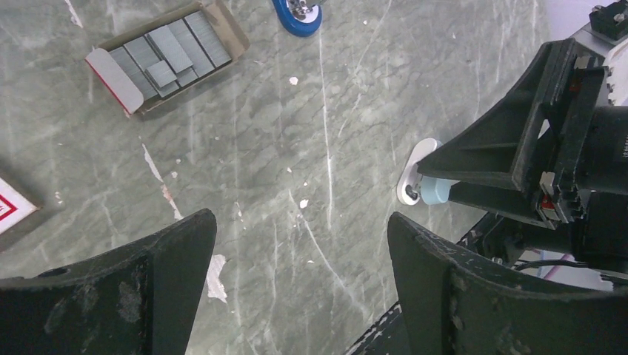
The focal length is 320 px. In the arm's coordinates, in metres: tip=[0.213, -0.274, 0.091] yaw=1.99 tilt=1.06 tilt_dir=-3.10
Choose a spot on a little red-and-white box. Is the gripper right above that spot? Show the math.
Little red-and-white box: pixel (16, 206)
Where the gripper would land: (236, 210)
Error right in the image: about -0.112 m
Error up in the image: about 0.004 m
Image right, in the arm's axes = (cos(yaw), sin(yaw)) = (cos(1.99), sin(1.99)) = (-0.407, 0.913)
Image up, in the arm's axes = (-sin(yaw), cos(yaw)) = (-0.913, -0.407)
Move = error right * image right + error up * image up = -0.112 * (-0.407, 0.913) + 0.004 * (-0.913, -0.407) = (0.042, -0.104) m
Goal = tip + move = (0.213, -0.274) + (0.042, -0.104) = (0.255, -0.378) m
Length of the move = sqrt(0.042^2 + (-0.104)^2) = 0.112 m
Lined up (within 0.02 m)? 0.112 >= 0.02, so no
